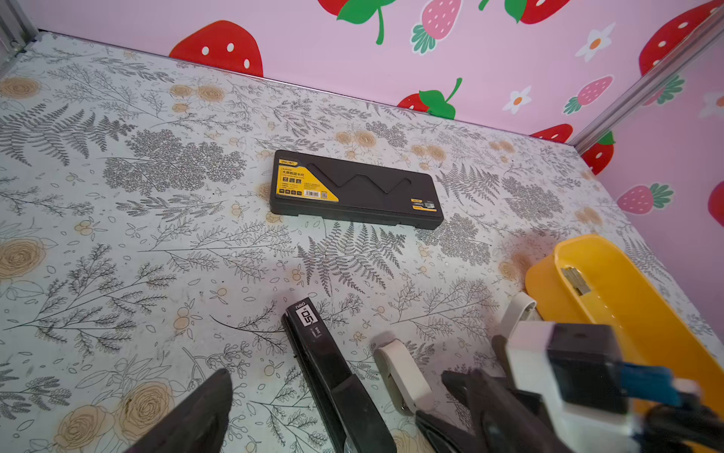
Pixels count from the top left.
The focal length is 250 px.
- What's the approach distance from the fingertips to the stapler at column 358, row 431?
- About 4.6 cm
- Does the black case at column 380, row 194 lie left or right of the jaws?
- Right
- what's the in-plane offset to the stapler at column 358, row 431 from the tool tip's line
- Right 0.6 cm, down 11.7 cm
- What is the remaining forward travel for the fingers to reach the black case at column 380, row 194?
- About 29.0 cm
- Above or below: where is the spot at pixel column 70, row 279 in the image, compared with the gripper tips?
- Above
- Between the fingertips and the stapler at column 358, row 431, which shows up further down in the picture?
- The stapler at column 358, row 431
